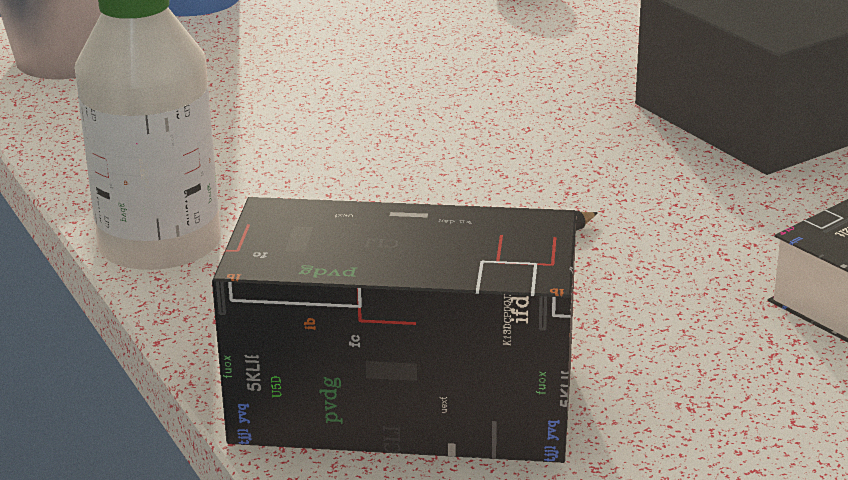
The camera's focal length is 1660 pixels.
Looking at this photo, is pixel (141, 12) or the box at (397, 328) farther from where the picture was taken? pixel (141, 12)
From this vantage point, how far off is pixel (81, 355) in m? 2.091
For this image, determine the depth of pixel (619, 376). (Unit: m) 0.665
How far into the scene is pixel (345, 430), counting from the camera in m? 0.619
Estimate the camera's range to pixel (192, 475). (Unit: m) 1.874
